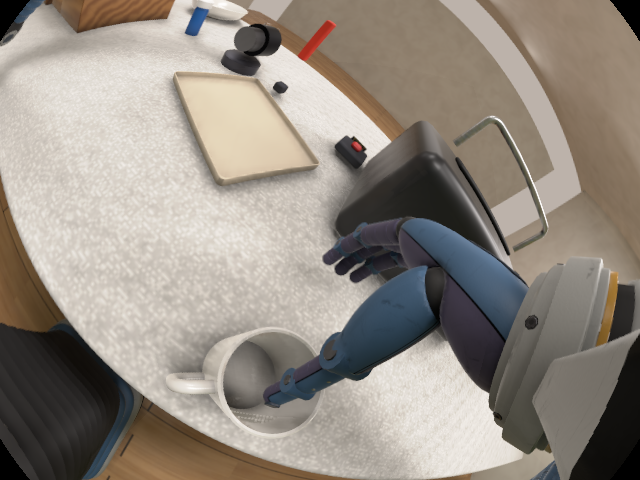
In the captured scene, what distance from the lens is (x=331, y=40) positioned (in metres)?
4.32

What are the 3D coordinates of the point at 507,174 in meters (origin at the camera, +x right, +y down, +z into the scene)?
(5.289, -1.848, 4.678)

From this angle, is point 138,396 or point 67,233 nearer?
point 67,233

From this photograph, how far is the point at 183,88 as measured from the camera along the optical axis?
311mm

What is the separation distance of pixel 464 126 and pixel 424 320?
21.346 feet

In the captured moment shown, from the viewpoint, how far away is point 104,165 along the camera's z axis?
18.6 centimetres

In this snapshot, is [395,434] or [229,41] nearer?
[395,434]

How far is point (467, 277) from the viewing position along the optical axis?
6.5 centimetres

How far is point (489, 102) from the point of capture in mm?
3815

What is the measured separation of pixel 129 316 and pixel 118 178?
16.9cm

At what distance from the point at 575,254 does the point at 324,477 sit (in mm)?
4810

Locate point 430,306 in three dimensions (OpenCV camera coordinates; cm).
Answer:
(4.2, 2.5, 7.6)

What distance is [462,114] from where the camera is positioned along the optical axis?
4.36 m

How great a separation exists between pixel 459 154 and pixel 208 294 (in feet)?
21.82

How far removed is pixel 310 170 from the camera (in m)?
0.43

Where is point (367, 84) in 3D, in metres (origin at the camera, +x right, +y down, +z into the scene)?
(1.237, -4.048, 4.862)

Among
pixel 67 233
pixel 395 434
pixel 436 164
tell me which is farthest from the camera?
pixel 395 434

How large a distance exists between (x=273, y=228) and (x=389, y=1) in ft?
21.75

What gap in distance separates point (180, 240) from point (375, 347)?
23.7cm

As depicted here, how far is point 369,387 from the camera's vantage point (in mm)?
293

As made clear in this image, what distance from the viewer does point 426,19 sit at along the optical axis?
122.90 inches

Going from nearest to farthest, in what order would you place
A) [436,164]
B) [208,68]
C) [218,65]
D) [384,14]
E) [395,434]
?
[436,164] → [395,434] → [208,68] → [218,65] → [384,14]

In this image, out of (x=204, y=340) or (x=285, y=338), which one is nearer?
(x=285, y=338)
